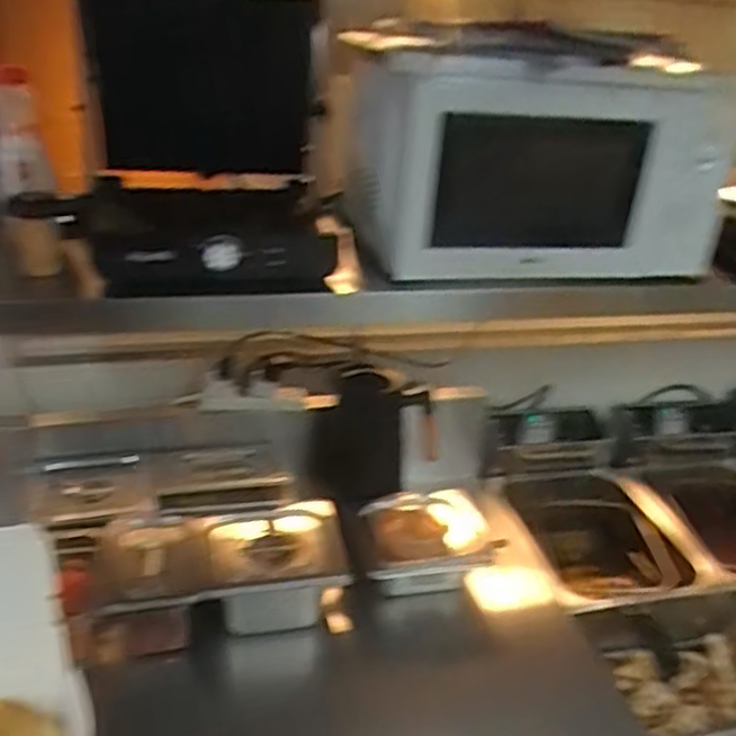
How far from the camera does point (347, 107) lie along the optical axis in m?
1.085

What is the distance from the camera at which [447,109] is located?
843mm

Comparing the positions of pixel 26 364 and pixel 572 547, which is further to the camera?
pixel 572 547

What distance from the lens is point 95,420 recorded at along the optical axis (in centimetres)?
113.3

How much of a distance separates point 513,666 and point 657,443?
552 millimetres

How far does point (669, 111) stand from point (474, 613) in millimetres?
671

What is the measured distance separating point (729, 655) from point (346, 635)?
55.6 centimetres

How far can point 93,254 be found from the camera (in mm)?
888

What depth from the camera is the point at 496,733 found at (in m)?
0.988

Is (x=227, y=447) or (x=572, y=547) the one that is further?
(x=572, y=547)

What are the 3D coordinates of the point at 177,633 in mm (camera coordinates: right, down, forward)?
(-225, 313, 902)

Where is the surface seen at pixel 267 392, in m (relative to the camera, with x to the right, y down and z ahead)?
(-0.154, 0.037, 1.179)

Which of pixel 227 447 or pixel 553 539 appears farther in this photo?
pixel 553 539

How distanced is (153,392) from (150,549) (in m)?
0.288

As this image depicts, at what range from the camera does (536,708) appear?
3.293ft

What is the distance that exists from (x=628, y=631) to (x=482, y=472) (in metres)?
0.341

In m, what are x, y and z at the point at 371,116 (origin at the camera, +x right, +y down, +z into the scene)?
(0.005, -0.337, 1.048)

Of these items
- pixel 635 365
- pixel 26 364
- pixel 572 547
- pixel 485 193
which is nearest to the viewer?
pixel 485 193

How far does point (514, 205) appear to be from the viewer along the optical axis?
95.5 centimetres

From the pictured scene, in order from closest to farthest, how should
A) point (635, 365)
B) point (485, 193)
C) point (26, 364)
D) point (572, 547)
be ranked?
1. point (485, 193)
2. point (26, 364)
3. point (572, 547)
4. point (635, 365)

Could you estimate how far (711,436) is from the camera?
1406 mm

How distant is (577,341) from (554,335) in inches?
2.12

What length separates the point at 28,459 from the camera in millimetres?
1112
